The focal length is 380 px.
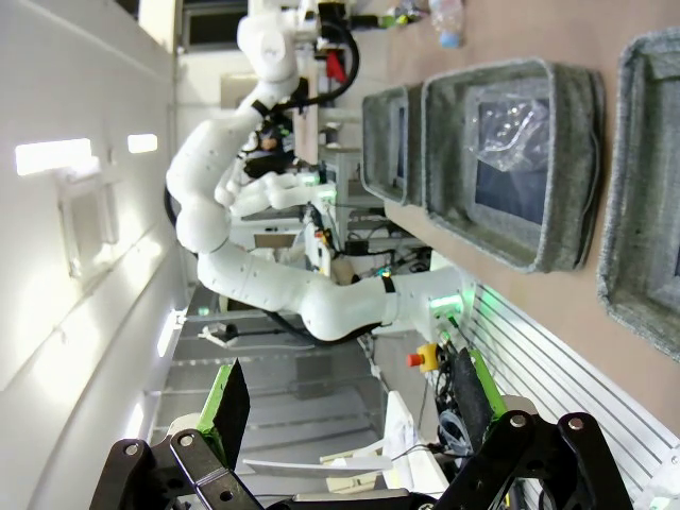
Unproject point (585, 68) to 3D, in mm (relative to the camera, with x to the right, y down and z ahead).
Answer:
(262, -208, 318)

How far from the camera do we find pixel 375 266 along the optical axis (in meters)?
2.720

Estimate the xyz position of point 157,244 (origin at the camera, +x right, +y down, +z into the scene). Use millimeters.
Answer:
(-2166, -233, 4339)

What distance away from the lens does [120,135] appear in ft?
10.659

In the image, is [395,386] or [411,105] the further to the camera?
[395,386]

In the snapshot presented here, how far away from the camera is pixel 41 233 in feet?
6.346

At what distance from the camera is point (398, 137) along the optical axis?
0.875m

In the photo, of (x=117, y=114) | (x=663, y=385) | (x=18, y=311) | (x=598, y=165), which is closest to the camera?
(x=663, y=385)

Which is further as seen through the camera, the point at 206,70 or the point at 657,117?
the point at 206,70

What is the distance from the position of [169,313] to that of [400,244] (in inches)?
134.27

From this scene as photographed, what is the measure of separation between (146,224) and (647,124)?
14.859 ft

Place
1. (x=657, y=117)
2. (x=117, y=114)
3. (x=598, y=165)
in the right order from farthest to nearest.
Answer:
1. (x=117, y=114)
2. (x=598, y=165)
3. (x=657, y=117)

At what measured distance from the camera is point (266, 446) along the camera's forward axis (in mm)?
3461

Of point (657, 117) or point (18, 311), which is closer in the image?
point (657, 117)

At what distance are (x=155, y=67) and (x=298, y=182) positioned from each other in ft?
10.518

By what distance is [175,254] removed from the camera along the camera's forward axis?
5.214 metres

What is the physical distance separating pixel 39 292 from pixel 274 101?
6.752 ft

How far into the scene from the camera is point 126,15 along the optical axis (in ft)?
9.886

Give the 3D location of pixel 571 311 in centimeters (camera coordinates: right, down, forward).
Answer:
(26.8, 5.5, 39.4)

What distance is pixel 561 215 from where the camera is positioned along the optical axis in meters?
0.336

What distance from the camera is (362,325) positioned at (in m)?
0.891

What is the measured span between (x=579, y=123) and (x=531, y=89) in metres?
0.123

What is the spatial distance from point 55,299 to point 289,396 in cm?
271.1
